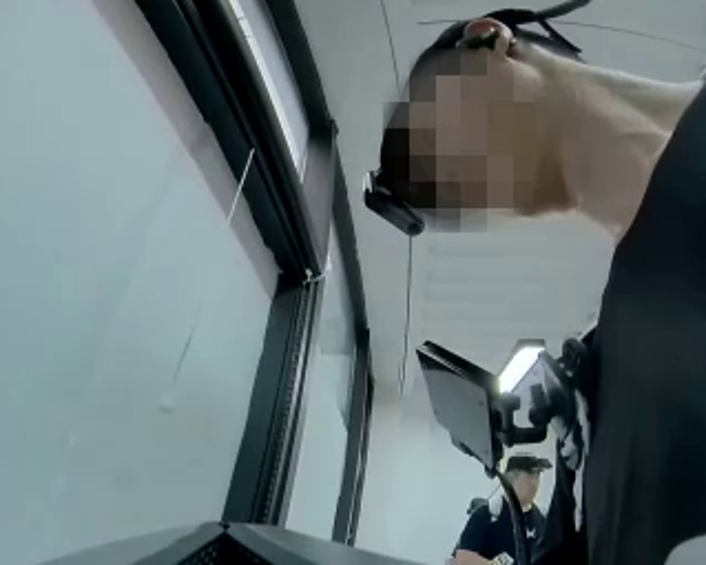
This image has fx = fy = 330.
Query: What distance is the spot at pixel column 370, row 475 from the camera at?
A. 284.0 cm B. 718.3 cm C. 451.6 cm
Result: A.
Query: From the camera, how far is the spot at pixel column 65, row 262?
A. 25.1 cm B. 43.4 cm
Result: A.
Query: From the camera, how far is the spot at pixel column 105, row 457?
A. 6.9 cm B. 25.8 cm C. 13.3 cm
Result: B.
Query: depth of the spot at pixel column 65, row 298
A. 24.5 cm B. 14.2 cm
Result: A.
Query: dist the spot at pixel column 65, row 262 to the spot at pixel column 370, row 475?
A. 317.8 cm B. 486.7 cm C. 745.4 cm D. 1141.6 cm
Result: A.
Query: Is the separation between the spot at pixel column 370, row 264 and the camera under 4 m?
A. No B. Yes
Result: B.
